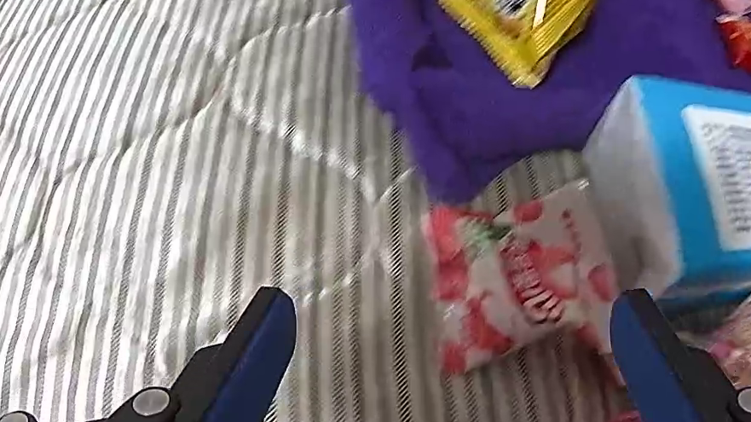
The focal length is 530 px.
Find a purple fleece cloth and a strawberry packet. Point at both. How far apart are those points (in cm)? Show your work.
Purple fleece cloth: pixel (426, 72), depth: about 20.7 cm
Strawberry packet: pixel (526, 273), depth: about 19.4 cm
Gap in the image plane: about 8.7 cm
Depth gap = 20.7 - 19.4 = 1.3 cm
Straight-line distance = sqrt(gap in the image plane^2 + depth gap^2) = sqrt(8.7^2 + 1.3^2) = 8.8 cm
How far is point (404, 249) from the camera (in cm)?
21.0
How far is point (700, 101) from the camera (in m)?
0.208
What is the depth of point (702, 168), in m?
0.189
